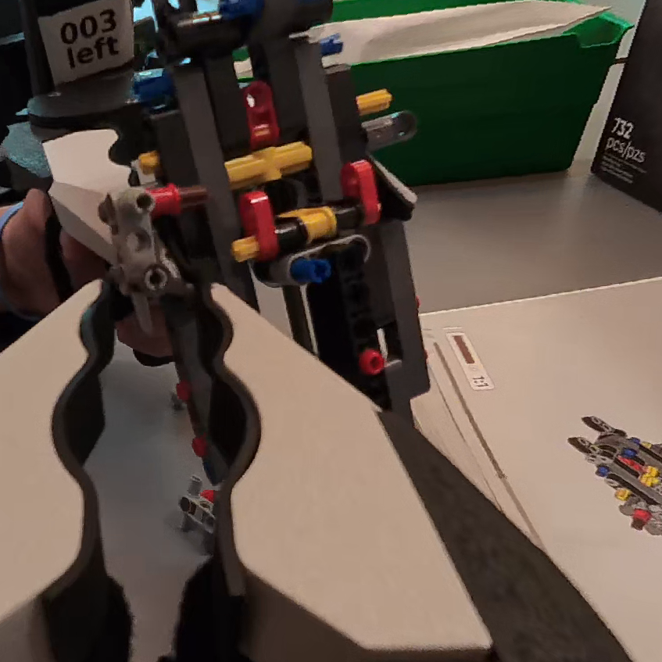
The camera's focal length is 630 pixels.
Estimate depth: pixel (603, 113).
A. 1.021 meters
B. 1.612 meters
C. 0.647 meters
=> C
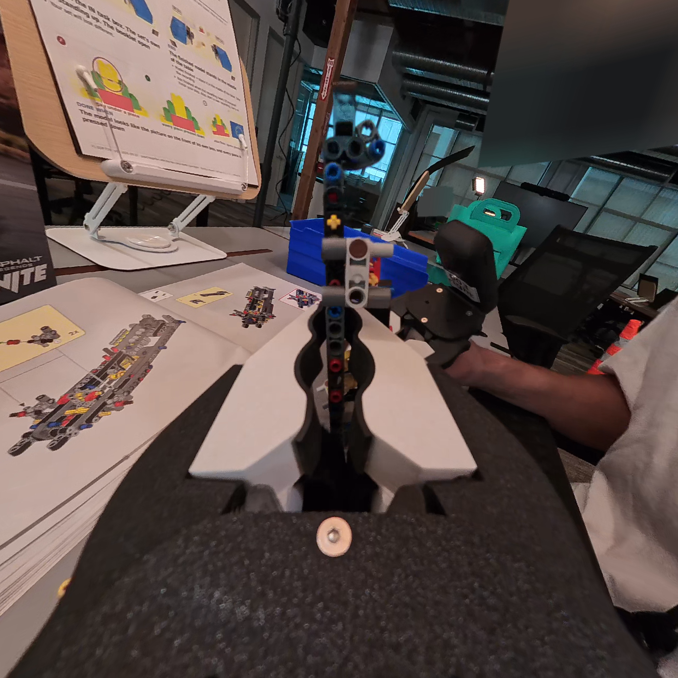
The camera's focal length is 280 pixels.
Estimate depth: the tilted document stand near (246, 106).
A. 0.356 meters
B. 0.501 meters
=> B
